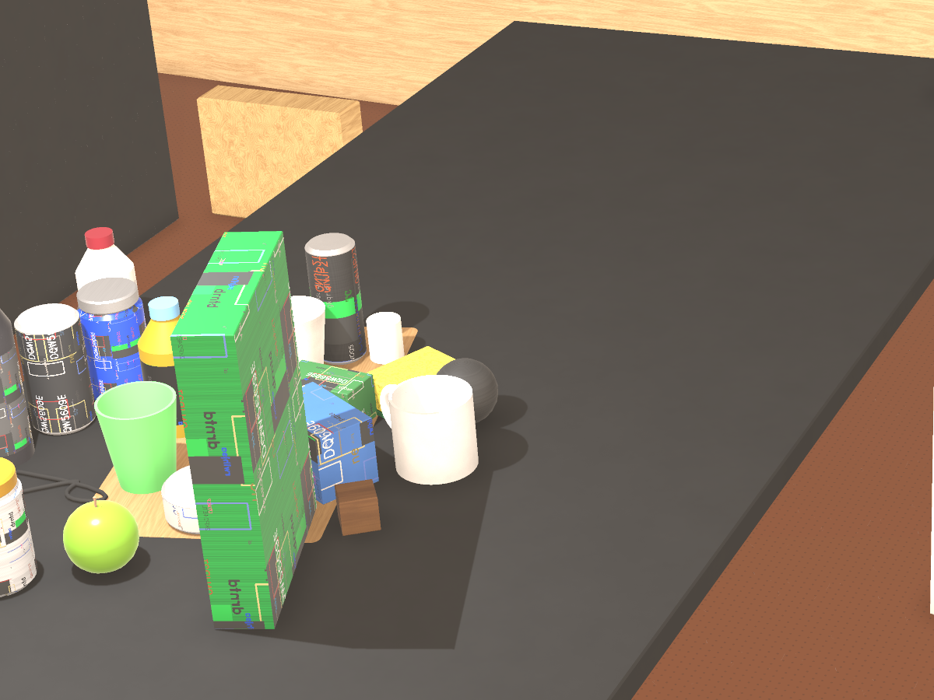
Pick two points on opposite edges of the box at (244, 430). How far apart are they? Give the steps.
True size ≈ 34.5 cm
Endpoints: (220, 239), (269, 628)
Apparent size = √((269 − 220)² + (628 − 239)²) = 392 px
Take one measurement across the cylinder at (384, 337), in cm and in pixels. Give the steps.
True size ≈ 5.5 cm
Endpoints: (382, 312), (388, 363)
Apparent size = √((388 − 382)² + (363 − 312)²) = 51 px
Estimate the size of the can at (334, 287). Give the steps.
True size ≈ 14.1 cm
Endpoints: (328, 233), (343, 364)
Apparent size = √((343 − 328)² + (364 − 233)²) = 132 px
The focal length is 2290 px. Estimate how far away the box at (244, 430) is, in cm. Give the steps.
Distance from the camera = focal length × true size / apparent size = 2290 × 34.5 / 392 = 201.5 cm
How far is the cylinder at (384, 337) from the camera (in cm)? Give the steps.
Distance from the camera = focal length × true size / apparent size = 2290 × 5.5 / 51 = 247.0 cm
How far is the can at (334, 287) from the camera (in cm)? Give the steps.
Distance from the camera = focal length × true size / apparent size = 2290 × 14.1 / 132 = 244.6 cm
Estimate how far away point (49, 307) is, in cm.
233.7
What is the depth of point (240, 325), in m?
1.89
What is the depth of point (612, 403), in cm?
231.7
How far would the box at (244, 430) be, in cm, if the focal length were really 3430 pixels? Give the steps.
Distance from the camera = focal length × true size / apparent size = 3430 × 34.5 / 392 = 301.9 cm
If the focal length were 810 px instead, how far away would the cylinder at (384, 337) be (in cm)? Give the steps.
Distance from the camera = focal length × true size / apparent size = 810 × 5.5 / 51 = 87.4 cm
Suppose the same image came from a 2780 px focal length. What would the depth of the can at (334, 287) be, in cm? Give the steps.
Distance from the camera = focal length × true size / apparent size = 2780 × 14.1 / 132 = 297.0 cm
